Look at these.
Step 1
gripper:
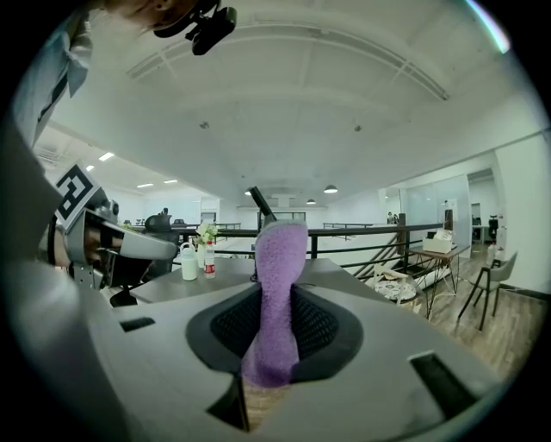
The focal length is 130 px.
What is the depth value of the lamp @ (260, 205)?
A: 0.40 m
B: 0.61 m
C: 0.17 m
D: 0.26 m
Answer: B
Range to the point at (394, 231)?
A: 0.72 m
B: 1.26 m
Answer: B
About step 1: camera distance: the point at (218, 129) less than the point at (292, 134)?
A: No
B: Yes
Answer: B
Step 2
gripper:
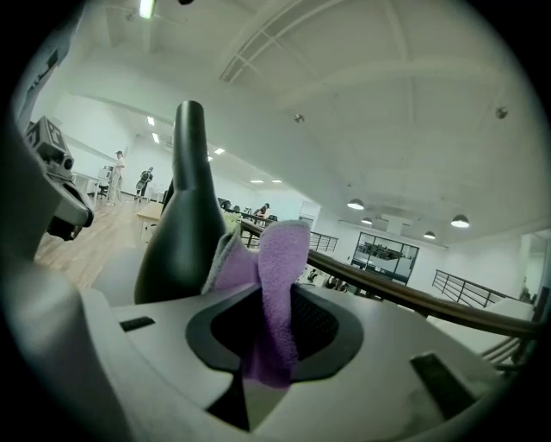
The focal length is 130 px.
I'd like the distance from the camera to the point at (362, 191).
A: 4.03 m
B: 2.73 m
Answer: A
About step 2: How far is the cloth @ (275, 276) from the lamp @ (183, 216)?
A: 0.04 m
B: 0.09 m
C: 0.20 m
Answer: B
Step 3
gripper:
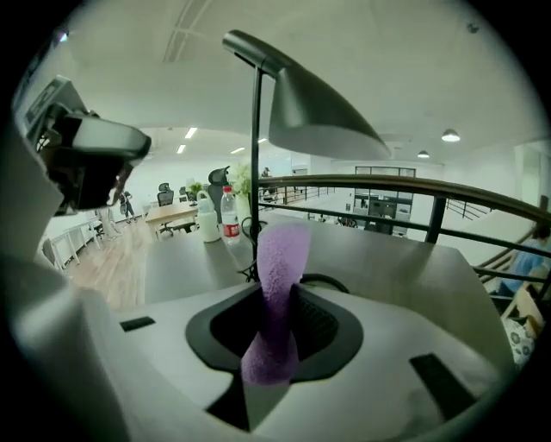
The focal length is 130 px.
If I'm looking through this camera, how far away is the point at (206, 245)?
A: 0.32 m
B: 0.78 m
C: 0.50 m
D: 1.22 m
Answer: C
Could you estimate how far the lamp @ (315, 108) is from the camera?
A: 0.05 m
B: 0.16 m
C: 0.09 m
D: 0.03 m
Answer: C
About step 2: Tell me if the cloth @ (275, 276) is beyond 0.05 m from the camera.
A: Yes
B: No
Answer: A
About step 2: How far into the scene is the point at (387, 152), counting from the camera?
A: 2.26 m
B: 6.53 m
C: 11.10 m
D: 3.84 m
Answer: A
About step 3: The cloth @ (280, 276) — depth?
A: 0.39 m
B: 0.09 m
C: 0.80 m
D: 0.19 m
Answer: B
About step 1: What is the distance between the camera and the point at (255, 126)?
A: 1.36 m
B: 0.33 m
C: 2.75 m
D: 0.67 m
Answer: C
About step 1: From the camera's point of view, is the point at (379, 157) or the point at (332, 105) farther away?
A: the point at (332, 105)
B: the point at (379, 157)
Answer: B
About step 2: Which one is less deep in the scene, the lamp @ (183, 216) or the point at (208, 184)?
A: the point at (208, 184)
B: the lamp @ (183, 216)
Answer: B
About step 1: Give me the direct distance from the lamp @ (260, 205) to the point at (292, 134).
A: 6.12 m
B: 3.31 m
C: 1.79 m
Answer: B
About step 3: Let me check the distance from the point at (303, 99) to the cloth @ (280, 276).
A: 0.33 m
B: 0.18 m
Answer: B
